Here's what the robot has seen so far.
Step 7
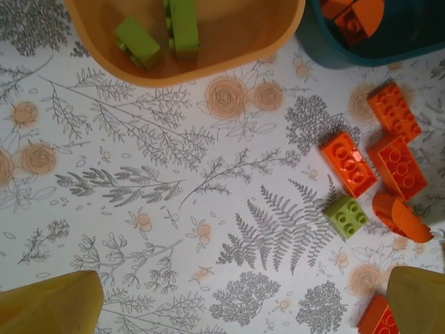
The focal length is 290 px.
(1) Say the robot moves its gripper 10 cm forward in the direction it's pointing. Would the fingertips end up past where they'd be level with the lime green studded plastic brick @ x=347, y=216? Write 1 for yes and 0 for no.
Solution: 0
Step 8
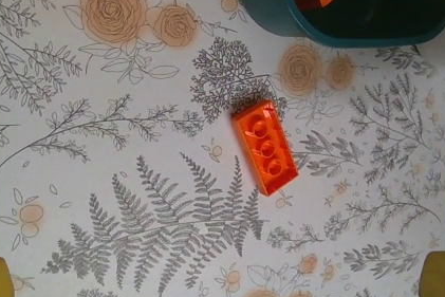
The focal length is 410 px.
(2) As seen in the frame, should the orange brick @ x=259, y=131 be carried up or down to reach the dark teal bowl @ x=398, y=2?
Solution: up
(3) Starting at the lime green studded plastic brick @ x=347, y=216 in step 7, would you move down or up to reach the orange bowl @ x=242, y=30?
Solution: up
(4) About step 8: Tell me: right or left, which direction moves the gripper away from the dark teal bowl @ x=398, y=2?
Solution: left
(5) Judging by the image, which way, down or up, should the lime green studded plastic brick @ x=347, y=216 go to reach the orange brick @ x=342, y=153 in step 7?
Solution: up
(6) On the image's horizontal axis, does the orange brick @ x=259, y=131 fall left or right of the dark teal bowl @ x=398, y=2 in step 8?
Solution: left
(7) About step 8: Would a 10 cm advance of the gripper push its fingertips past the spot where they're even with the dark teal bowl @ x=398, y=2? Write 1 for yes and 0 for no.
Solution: 0
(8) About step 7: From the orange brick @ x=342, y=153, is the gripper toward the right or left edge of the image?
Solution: left
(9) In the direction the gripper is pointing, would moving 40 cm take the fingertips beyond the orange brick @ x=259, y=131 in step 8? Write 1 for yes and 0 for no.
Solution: 1
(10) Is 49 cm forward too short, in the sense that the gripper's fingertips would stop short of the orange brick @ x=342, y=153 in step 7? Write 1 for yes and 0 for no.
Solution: 0
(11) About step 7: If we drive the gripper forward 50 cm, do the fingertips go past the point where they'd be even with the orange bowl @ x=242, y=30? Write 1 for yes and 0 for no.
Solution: 1
